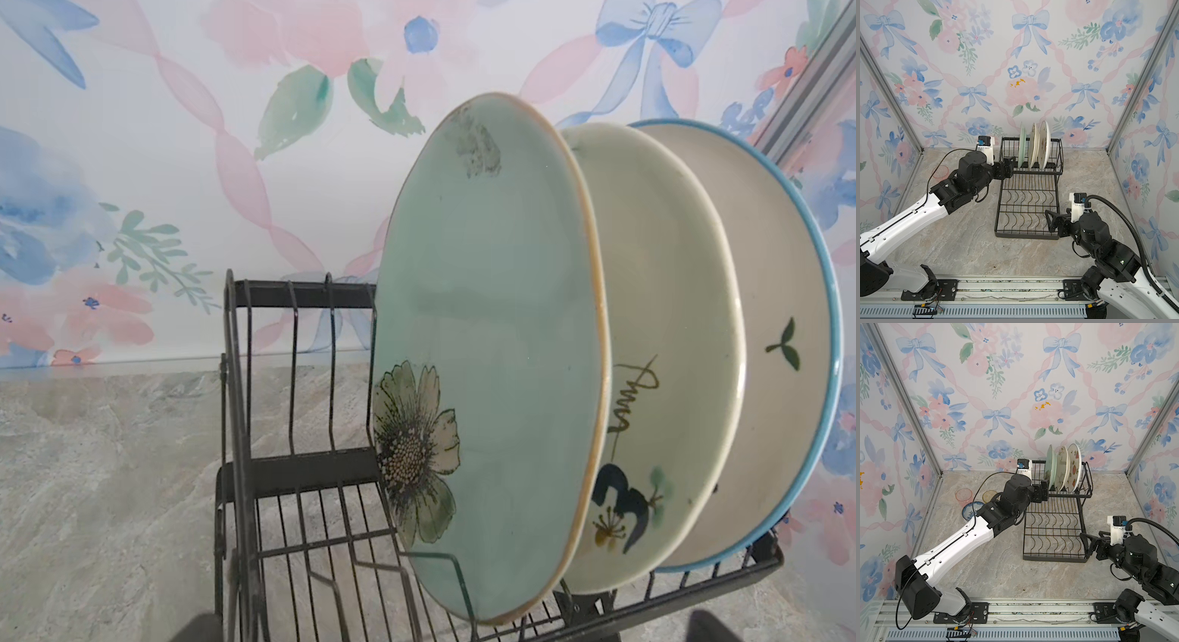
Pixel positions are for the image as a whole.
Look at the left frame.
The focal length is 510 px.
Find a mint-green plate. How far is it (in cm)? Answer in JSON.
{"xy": [487, 368], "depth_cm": 20.9}
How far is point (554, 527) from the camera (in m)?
0.16
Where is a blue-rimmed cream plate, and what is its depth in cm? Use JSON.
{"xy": [778, 322], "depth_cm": 19.3}
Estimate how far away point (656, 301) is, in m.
0.19
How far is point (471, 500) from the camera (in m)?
0.21
